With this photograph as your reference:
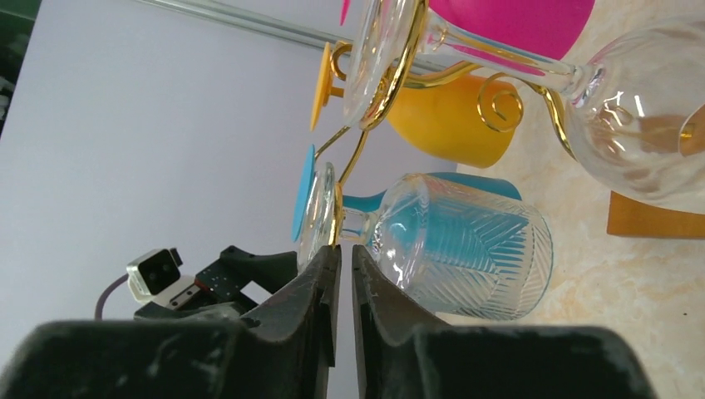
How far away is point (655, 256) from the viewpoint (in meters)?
0.345

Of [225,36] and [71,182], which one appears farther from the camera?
[225,36]

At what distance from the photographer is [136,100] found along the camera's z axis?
0.745 metres

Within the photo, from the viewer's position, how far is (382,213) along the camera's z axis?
0.621ft

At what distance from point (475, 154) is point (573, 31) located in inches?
4.42

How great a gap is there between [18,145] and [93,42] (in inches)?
9.90

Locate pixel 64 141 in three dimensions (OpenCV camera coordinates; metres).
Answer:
(-0.579, -0.121, 0.713)

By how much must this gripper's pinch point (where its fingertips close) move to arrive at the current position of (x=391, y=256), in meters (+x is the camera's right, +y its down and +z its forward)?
(0.023, 0.006, 0.029)

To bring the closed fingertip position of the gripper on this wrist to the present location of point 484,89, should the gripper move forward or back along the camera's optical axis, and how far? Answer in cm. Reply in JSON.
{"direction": "forward", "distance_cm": 9.6}

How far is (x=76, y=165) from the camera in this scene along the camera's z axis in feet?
2.342

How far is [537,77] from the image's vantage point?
0.126 metres

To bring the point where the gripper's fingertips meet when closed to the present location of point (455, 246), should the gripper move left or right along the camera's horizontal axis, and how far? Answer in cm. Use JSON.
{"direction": "right", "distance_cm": 5.2}

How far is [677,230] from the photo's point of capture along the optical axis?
12.30 inches

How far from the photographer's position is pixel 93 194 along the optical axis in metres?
0.716

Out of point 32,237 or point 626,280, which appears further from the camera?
point 32,237

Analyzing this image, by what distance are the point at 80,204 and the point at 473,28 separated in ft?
2.579

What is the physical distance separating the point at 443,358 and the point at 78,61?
950 mm

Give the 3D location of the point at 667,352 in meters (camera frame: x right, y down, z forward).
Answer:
(0.282, 0.136, 0.319)

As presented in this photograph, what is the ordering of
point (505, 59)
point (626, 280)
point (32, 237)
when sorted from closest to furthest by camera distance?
1. point (505, 59)
2. point (626, 280)
3. point (32, 237)

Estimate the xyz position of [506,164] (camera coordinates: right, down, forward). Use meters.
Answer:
(0.267, -0.065, 0.622)

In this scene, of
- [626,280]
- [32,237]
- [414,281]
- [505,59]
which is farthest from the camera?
[32,237]

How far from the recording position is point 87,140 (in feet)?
2.367

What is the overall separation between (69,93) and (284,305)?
0.883 metres

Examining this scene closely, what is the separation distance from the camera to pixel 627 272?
1.211 feet

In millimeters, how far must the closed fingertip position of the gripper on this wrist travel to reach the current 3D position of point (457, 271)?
60

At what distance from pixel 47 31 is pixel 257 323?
37.86 inches

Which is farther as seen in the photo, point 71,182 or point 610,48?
point 71,182
